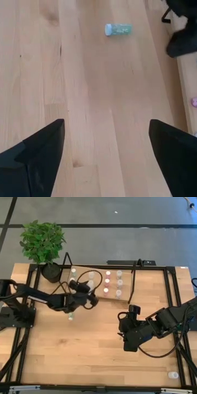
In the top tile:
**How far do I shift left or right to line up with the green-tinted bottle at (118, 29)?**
55 mm right.

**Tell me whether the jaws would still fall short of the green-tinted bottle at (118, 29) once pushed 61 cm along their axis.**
No.

